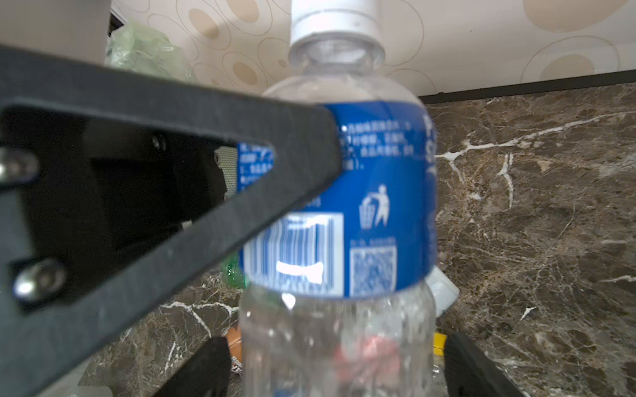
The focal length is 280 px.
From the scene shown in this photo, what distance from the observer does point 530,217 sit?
0.293 m

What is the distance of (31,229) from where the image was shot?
0.058 meters

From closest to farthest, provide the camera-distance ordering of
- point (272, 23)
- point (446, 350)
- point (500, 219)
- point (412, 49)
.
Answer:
1. point (446, 350)
2. point (500, 219)
3. point (412, 49)
4. point (272, 23)

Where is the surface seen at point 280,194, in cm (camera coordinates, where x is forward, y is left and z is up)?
(6.2, 0.8, 0.1)

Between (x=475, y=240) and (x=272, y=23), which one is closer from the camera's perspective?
(x=475, y=240)

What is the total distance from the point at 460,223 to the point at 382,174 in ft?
1.013

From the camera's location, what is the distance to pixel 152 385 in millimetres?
474

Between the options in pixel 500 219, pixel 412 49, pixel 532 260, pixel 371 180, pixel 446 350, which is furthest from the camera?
pixel 412 49

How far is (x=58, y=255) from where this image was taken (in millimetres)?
60

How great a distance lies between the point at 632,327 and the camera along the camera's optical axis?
220 mm

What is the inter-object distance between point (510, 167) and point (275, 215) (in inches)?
14.30

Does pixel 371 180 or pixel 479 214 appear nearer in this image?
pixel 371 180

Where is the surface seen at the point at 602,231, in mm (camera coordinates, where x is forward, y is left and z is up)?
(255, -275, -30)

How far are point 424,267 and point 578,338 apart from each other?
0.273 m

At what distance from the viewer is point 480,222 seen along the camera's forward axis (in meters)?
0.318

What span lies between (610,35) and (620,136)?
12.4 cm

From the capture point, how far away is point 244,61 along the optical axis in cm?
58.4

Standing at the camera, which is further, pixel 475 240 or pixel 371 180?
pixel 475 240

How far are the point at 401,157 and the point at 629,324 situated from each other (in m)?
0.305

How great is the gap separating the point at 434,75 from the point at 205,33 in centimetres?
44.0

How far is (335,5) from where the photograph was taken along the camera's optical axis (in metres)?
0.080

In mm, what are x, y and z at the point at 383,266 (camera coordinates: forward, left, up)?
(68, -16, -15)

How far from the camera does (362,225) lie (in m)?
0.066
